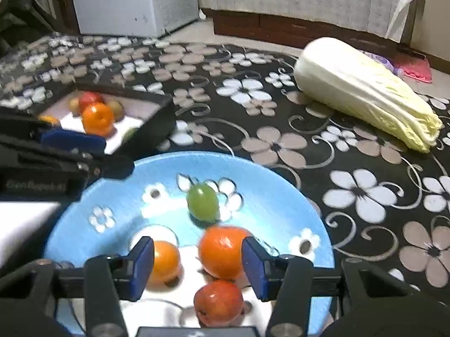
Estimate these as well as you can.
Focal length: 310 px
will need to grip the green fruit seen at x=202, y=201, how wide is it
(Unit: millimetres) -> 25 mm
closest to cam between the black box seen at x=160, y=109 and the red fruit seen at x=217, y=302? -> the red fruit
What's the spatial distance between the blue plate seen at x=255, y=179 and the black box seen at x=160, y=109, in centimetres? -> 12.7 cm
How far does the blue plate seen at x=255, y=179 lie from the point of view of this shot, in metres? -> 0.250 m
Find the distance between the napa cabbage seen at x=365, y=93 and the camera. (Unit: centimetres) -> 30.5 cm
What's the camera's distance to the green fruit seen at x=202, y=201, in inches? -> 9.4 in
